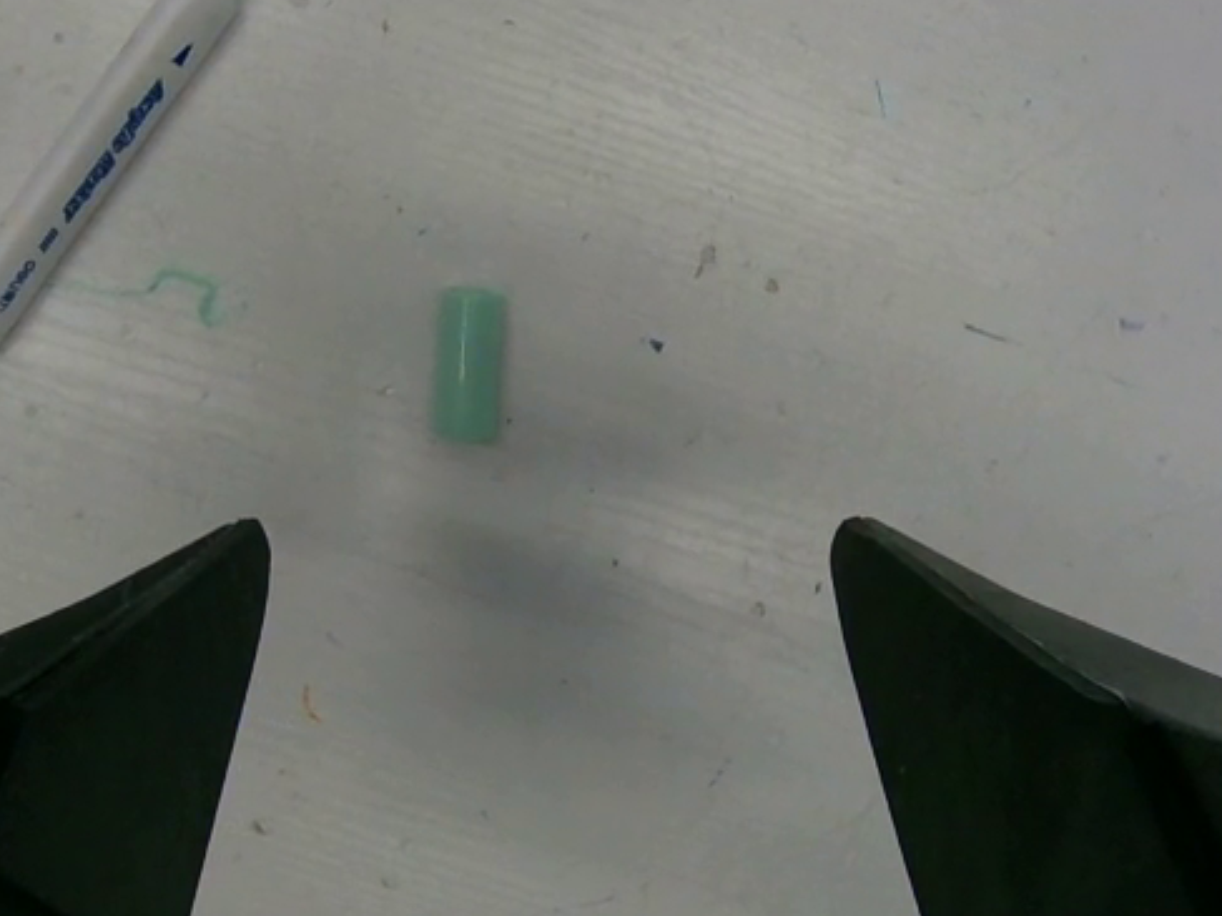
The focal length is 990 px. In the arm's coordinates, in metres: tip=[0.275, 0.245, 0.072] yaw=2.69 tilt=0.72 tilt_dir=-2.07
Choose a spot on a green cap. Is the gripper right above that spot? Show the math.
Green cap: at (472, 314)
Where the gripper would land: (539, 421)
Error right in the picture ≈ -0.014 m
Error up in the picture ≈ 0.022 m
Picture right, in the arm's axes = (cos(yaw), sin(yaw)) = (cos(2.69), sin(2.69)) = (-0.900, 0.436)
Picture up, in the arm's axes = (-sin(yaw), cos(yaw)) = (-0.436, -0.900)
Move = error right × picture right + error up × picture up = -0.014 × (-0.900, 0.436) + 0.022 × (-0.436, -0.900) = (0.003, -0.026) m
New position = tip + move = (0.275, 0.245) + (0.003, -0.026) = (0.278, 0.219) m
Distance to move = √(0.003² + (-0.026)²) = 0.026 m
Lined up (within 0.02 m)? 0.026 ≥ 0.02, so no
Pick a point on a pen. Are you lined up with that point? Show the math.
Pen: at (171, 41)
Where the gripper would land: (539, 421)
Error right in the picture ≈ -0.070 m
Error up in the picture ≈ 0.075 m
Picture right, in the arm's axes = (cos(yaw), sin(yaw)) = (cos(2.69), sin(2.69)) = (-0.900, 0.436)
Picture up, in the arm's axes = (-sin(yaw), cos(yaw)) = (-0.436, -0.900)
Move = error right × picture right + error up × picture up = -0.070 × (-0.900, 0.436) + 0.075 × (-0.436, -0.900) = (0.030, -0.098) m
New position = tip + move = (0.275, 0.245) + (0.030, -0.098) = (0.305, 0.147) m
Distance to move = √(0.030² + (-0.098)²) = 0.102 m
Lined up (within 0.02 m)? 0.102 ≥ 0.02, so no
